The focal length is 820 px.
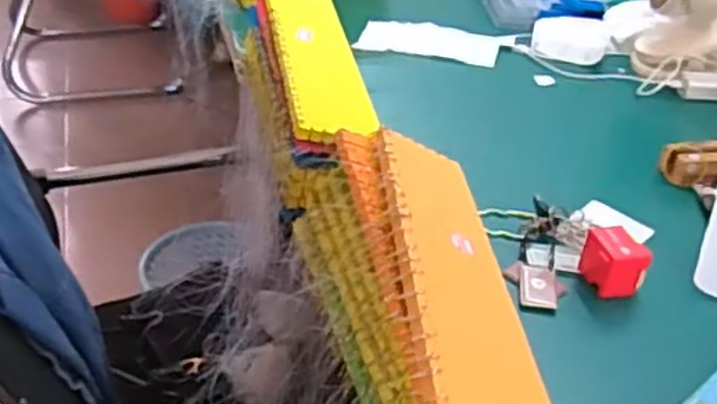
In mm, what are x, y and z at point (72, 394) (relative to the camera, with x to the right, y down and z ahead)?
(-248, 167, 704)

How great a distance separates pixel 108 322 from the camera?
0.994 m

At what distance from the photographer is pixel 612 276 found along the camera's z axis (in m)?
0.690

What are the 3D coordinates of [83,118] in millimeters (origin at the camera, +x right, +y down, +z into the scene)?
(-915, -276, 2703)

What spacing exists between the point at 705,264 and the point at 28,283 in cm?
56.3

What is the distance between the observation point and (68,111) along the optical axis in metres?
2.685

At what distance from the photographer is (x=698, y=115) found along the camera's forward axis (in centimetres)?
105.1

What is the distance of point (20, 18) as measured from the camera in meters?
2.709

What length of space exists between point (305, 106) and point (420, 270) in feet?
0.916

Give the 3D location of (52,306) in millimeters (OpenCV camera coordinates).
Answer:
(-261, 88, 689)

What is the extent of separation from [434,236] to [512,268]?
189mm

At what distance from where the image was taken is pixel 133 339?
1.010m

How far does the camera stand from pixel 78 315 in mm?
716

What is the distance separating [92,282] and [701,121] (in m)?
1.708

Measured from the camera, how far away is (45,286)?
67.7 cm

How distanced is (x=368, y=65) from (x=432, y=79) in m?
0.089

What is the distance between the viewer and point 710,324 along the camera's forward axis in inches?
28.06
